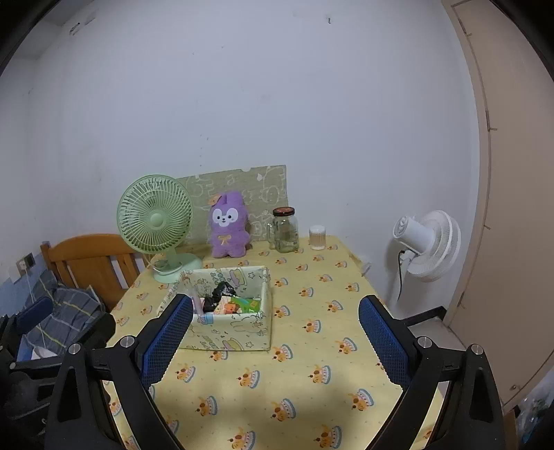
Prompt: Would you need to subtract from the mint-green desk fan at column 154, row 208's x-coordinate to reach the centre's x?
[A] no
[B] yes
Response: A

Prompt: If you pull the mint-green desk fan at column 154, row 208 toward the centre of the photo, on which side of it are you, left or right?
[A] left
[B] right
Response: B

